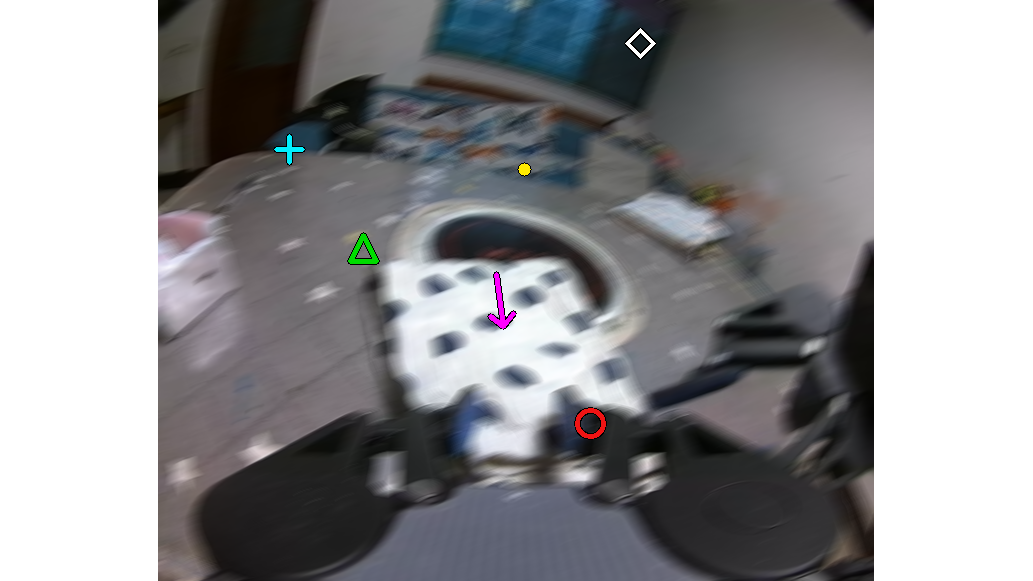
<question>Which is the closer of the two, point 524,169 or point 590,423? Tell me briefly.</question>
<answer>The nearer one is point 590,423.</answer>
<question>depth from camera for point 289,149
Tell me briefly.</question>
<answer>Somewhere near 102.0 cm.</answer>
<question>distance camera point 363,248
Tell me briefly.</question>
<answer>Roughly 33.2 cm from the viewpoint.</answer>
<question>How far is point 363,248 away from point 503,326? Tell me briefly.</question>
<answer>It's about 19.9 cm.</answer>
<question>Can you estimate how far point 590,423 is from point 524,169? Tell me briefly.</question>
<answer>Estimated: 205.2 cm.</answer>
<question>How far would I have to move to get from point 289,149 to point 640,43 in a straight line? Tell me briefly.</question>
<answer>It's about 313.5 cm.</answer>
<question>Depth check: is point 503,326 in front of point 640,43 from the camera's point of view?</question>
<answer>Yes.</answer>
